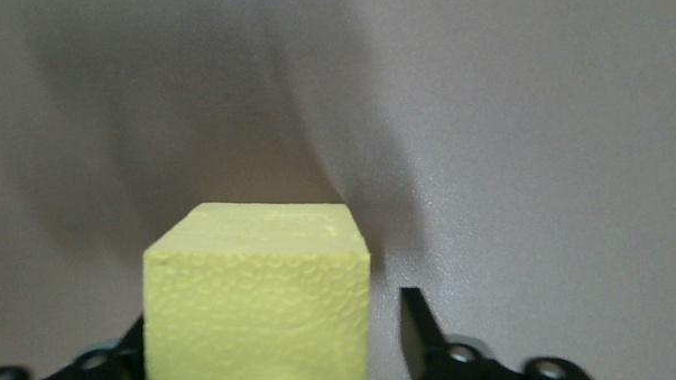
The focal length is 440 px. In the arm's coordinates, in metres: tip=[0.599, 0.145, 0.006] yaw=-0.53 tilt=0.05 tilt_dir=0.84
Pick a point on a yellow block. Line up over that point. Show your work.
Yellow block: pixel (256, 308)
Going straight down, the gripper lands at: (291, 299)
Error right in the picture ≈ -0.006 m
Error up in the picture ≈ 0.023 m, after correcting for the viewing angle (in raw pixels, the point is below the landing spot)
Picture right, in the arm's axes = (cos(yaw), sin(yaw)) = (cos(-0.53), sin(-0.53)) = (0.863, -0.506)
Picture up, in the arm's axes = (-sin(yaw), cos(yaw)) = (0.506, 0.863)
Move = error right · picture right + error up · picture up = -0.006 · (0.863, -0.506) + 0.023 · (0.506, 0.863) = (0.006, 0.023) m
New position = tip + move = (0.599, 0.145) + (0.006, 0.023) = (0.605, 0.168) m
Length of the move = √(0.006² + 0.023²) = 0.024 m
Lined up to begin with (within 0.02 m)? 0.024 ≥ 0.02, so no
